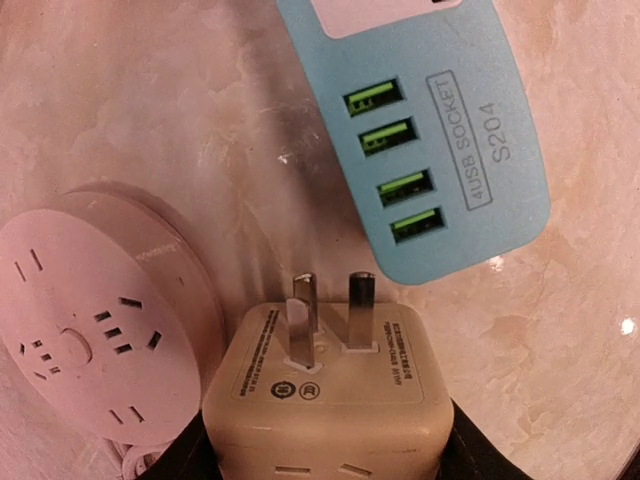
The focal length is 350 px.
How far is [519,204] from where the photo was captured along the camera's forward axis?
0.076 meters

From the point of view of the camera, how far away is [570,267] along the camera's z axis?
11.3 centimetres

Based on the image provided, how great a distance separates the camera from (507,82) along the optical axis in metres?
0.068

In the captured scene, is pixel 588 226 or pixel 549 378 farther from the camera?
pixel 549 378

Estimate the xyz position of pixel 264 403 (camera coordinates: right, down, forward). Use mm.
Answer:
(-12, 34, 67)

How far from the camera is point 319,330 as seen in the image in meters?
0.093

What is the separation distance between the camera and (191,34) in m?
0.095

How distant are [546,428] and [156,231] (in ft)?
0.668

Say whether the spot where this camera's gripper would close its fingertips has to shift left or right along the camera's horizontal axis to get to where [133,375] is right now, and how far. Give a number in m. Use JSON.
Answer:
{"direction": "left", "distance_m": 0.065}

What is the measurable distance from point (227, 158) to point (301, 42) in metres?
0.050

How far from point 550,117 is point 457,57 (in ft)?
0.185

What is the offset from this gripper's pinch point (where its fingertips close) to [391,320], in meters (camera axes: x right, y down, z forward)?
(0.019, -0.028, 0.005)

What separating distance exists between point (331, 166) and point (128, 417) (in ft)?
0.389

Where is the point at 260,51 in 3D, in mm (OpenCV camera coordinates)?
(-19, -58, 97)

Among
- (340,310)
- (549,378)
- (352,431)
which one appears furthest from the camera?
(549,378)

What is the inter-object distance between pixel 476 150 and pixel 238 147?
70mm

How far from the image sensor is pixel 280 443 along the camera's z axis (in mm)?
63

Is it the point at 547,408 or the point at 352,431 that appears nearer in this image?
the point at 352,431

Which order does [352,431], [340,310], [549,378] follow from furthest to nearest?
[549,378] > [340,310] > [352,431]

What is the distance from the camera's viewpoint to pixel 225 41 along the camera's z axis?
0.096 meters

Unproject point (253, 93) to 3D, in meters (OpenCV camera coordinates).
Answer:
(-0.021, -0.045, 0.101)

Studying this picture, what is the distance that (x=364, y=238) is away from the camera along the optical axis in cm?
11.4

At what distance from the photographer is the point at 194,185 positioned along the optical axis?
11.1 centimetres

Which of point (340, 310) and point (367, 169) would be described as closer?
point (367, 169)

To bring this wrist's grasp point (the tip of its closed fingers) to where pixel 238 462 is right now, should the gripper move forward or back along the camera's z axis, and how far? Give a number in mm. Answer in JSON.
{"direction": "back", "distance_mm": 29}

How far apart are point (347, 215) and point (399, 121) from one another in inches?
1.71

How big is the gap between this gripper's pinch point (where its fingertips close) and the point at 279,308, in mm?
35
